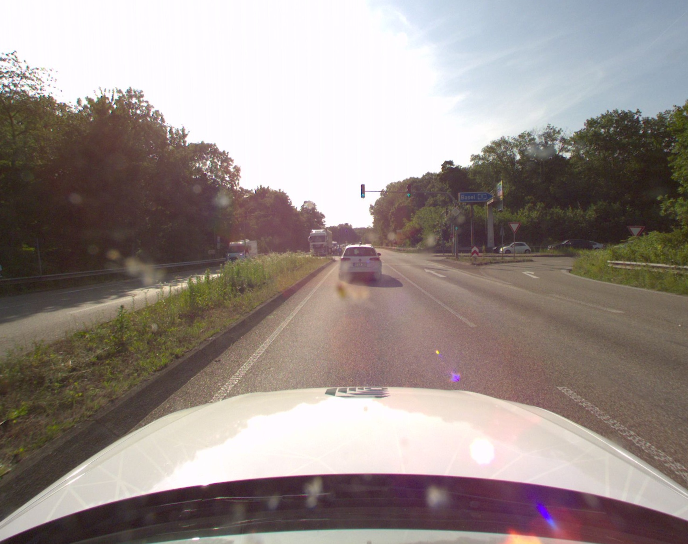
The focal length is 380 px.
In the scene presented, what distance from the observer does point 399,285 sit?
541 inches

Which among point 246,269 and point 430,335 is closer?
point 430,335

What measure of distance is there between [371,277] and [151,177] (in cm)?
2541

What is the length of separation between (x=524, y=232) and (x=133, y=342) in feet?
204

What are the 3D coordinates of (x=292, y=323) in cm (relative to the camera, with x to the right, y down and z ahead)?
(-99, 97, 753)

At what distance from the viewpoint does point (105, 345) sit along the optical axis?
5118 millimetres

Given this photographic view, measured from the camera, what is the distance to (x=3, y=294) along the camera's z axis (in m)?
17.1

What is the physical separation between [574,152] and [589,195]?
618 inches

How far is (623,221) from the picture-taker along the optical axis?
173ft

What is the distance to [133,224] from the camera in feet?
112

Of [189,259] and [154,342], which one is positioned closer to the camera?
[154,342]

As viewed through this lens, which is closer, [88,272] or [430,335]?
[430,335]

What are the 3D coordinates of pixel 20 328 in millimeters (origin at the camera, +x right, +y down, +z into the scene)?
(-6587, 1119, 8044)

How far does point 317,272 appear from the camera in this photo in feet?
64.7

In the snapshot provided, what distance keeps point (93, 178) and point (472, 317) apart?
81.7 ft

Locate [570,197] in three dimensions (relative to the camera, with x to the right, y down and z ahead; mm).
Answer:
(40402, -13243, 66531)

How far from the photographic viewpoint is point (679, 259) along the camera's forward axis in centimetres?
1218

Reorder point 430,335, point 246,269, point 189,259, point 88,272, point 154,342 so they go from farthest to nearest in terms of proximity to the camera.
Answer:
point 189,259 → point 88,272 → point 246,269 → point 430,335 → point 154,342

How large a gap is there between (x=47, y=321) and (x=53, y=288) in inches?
526

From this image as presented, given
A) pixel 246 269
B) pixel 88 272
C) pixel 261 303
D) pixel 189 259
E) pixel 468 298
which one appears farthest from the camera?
pixel 189 259

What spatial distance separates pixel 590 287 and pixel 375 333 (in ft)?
33.6

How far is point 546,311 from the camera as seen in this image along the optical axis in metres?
8.47

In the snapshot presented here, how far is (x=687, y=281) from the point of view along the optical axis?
37.2ft
